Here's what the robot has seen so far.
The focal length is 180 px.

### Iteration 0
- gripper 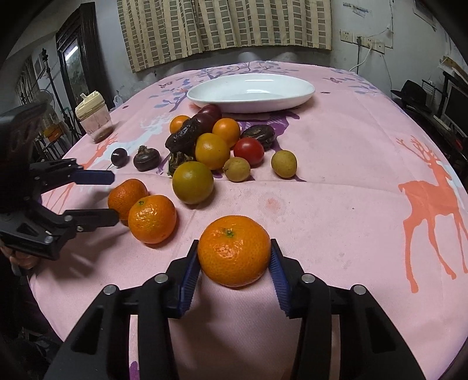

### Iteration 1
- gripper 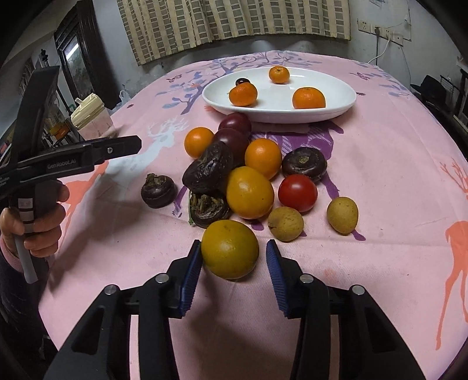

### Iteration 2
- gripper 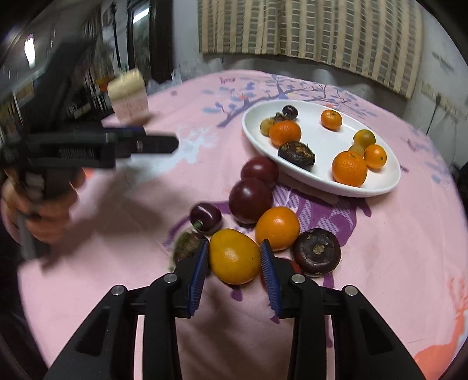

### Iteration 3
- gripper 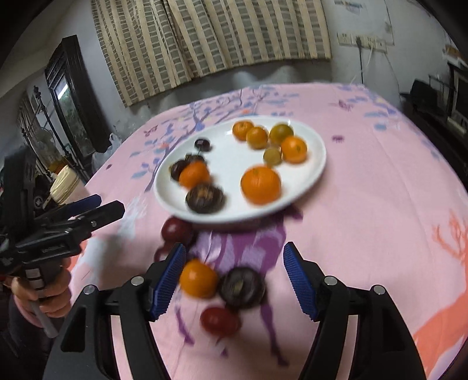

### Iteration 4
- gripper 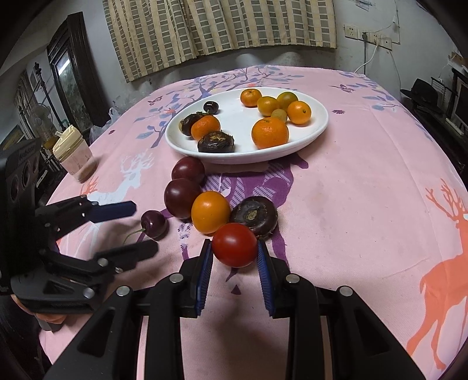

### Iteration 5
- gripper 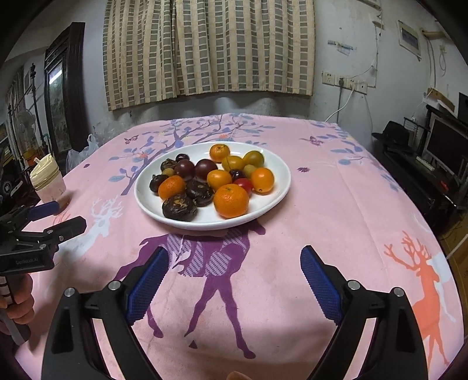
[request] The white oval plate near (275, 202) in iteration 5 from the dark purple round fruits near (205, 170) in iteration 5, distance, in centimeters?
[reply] 12.7 cm
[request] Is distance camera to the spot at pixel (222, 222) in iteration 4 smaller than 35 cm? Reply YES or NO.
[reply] YES
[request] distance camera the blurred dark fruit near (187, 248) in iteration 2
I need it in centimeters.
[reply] 13.3 cm
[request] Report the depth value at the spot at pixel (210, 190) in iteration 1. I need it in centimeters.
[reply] 13.3 cm
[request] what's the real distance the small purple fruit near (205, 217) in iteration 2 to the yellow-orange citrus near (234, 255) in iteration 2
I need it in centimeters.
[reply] 4.9 cm
